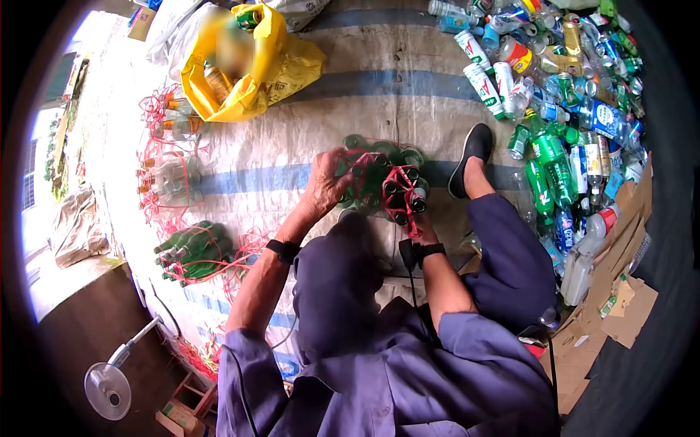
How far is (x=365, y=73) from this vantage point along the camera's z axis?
1.999 ft

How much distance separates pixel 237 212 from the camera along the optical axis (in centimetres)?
75.3

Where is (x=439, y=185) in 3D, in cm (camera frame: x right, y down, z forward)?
(23.4, -10.5, 67.7)

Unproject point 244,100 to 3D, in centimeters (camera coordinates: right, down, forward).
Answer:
(-29.7, -29.2, 44.1)

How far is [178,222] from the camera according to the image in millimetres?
776

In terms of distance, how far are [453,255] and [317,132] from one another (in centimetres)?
61.6

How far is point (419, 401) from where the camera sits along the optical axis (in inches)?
6.70

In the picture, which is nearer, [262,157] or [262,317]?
[262,317]

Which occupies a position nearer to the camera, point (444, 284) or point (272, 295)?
point (272, 295)

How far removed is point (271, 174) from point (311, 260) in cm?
53.8

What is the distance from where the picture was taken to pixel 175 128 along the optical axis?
0.525m

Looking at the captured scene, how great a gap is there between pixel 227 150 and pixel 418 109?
68.4cm

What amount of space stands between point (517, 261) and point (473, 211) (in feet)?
0.735

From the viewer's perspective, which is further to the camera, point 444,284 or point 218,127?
point 218,127

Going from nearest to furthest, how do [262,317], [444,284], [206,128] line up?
[262,317] < [444,284] < [206,128]

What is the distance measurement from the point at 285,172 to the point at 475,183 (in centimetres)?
58.8

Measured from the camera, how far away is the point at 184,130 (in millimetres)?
571

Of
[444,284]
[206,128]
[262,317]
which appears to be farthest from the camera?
[206,128]

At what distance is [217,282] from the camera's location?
83.7 centimetres

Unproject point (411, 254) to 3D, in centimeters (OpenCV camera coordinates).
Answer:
(10.1, 7.8, 48.2)

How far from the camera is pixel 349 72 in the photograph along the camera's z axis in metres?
0.609

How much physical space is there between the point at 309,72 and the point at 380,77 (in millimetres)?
219

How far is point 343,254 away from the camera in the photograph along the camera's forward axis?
278 millimetres
